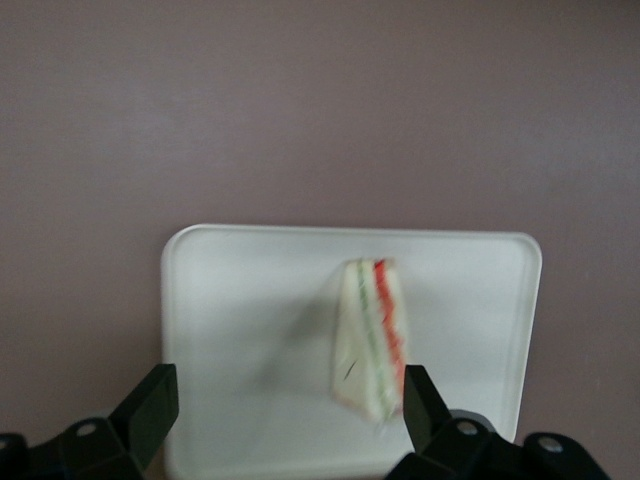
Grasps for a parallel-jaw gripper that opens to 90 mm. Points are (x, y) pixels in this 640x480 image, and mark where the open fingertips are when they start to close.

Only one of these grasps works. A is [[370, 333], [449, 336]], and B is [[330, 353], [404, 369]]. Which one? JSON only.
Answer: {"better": "B", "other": "finger_hits_object"}

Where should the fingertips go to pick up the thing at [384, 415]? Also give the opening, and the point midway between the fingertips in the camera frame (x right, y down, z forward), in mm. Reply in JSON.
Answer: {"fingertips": [[329, 349], [413, 350]], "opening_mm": 85, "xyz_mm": [49, 103, 380]}

